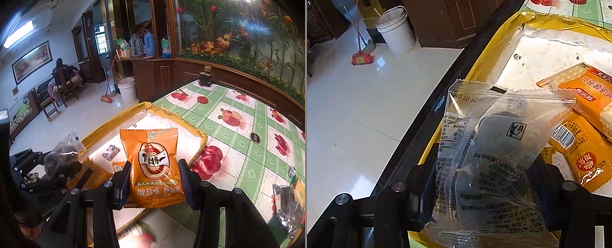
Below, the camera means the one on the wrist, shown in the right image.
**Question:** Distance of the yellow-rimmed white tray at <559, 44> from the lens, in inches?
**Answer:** 9.4 inches

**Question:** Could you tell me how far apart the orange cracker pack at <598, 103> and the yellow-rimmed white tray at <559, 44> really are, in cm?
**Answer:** 13.7 centimetres

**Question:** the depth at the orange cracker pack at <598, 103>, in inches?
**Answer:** 5.6 inches

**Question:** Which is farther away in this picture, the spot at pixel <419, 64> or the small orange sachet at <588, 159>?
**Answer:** The spot at pixel <419, 64>

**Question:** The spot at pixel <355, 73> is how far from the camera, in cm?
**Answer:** 184.1 centimetres

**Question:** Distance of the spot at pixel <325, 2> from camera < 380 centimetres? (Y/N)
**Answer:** Y

